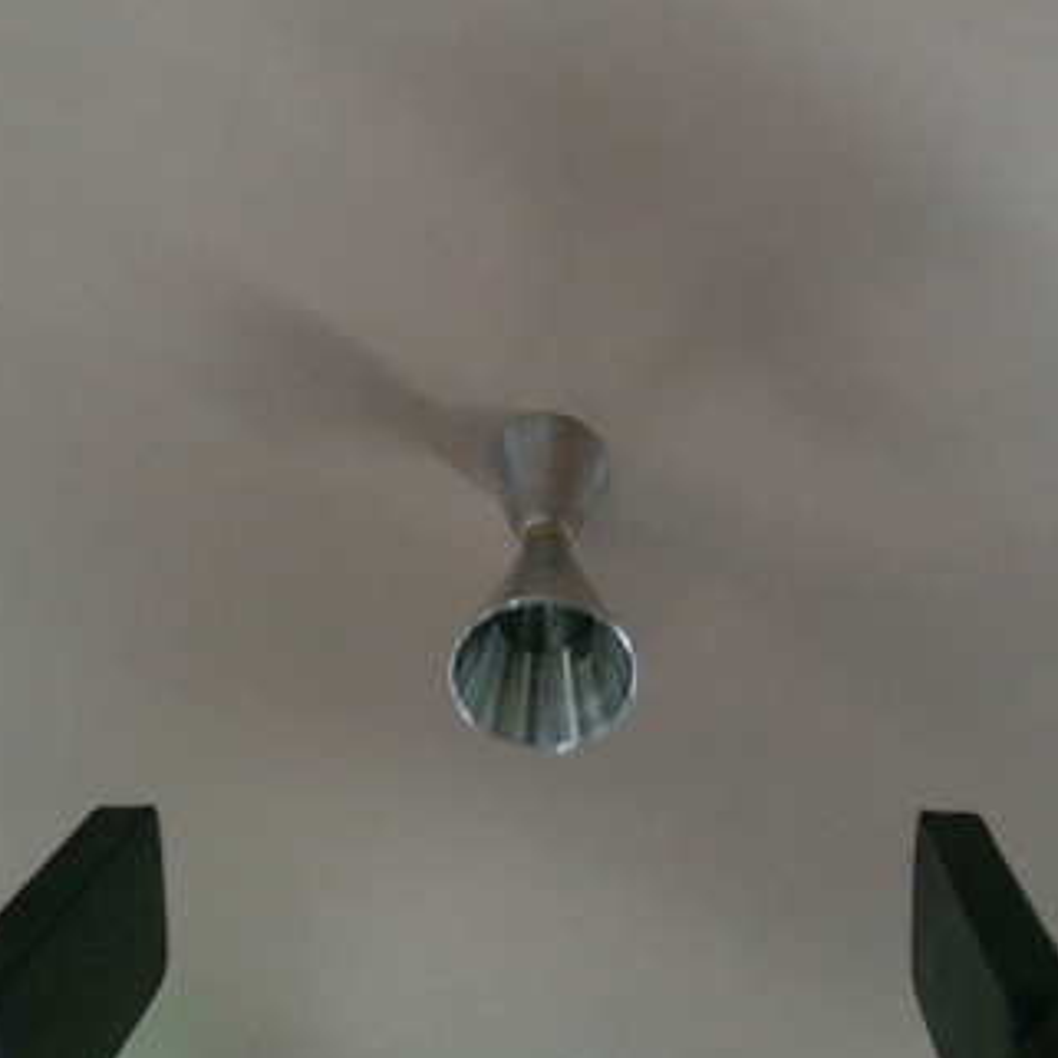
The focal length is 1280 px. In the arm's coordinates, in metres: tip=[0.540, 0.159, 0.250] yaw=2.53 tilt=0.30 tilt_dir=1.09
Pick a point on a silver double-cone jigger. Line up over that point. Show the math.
Silver double-cone jigger: pixel (538, 670)
Where the gripper would land: (551, 296)
Offset right in the image ≈ -0.006 m
Offset up in the image ≈ -0.074 m
Image right, in the arm's axes = (cos(yaw), sin(yaw)) = (cos(2.53), sin(2.53)) = (-0.819, 0.574)
Image up, in the arm's axes = (-sin(yaw), cos(yaw)) = (-0.574, -0.819)
Move = offset right × image right + offset up × image up = -0.006 × (-0.819, 0.574) + (-0.074) × (-0.574, -0.819) = (0.047, 0.057) m
New position = tip + move = (0.540, 0.159) + (0.047, 0.057) = (0.587, 0.216) m
Distance to move = √(0.047² + 0.057²) = 0.074 m
Lined up before moving (within 0.02 m)? 0.074 ≥ 0.02, so no
